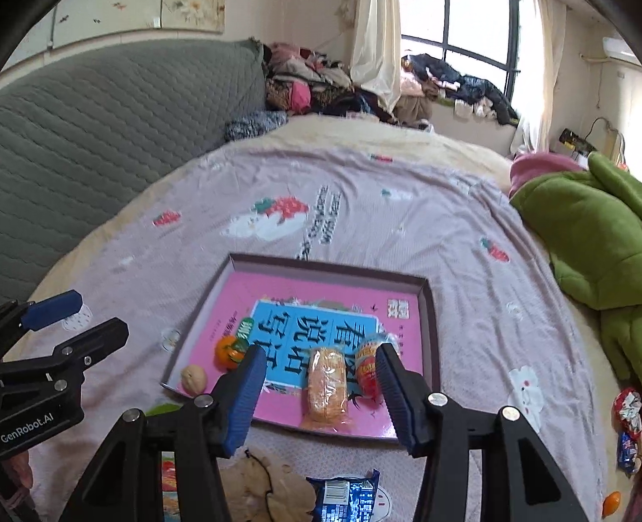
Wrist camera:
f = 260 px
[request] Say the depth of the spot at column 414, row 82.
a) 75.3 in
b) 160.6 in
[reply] a
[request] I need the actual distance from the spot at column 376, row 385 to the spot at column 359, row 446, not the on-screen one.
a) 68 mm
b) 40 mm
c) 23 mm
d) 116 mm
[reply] a
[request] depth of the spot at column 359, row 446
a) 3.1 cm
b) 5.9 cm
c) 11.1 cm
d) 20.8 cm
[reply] d
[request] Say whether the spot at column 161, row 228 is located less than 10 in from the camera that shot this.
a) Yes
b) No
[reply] b
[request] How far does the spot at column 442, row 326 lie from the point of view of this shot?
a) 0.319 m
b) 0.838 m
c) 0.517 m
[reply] a
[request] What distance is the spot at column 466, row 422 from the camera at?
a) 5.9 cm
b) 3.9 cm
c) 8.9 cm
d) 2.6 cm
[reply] a
